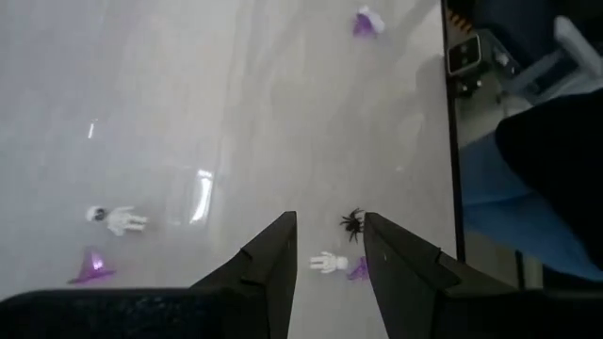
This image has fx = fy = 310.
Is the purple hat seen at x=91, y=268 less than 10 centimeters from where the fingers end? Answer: No
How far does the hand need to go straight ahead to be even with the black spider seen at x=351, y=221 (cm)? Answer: The black spider seen at x=351, y=221 is 16.7 centimeters ahead.
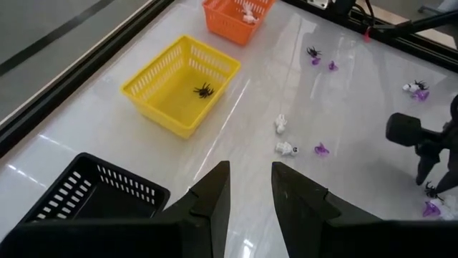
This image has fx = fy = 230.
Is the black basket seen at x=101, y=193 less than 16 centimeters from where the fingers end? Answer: No
